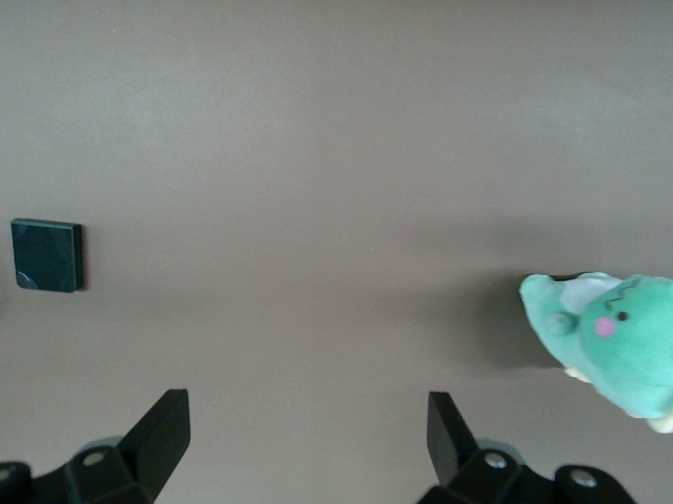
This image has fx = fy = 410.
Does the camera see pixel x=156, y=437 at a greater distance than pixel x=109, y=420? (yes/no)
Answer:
No
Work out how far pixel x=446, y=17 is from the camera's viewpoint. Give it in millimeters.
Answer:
~425 mm
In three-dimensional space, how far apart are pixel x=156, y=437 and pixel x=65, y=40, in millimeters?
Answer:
~489 mm
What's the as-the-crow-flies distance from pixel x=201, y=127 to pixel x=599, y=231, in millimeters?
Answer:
~477 mm
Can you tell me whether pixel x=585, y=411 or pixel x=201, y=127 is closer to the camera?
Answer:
Pixel x=201, y=127
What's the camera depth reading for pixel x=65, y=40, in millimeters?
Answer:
~436 mm
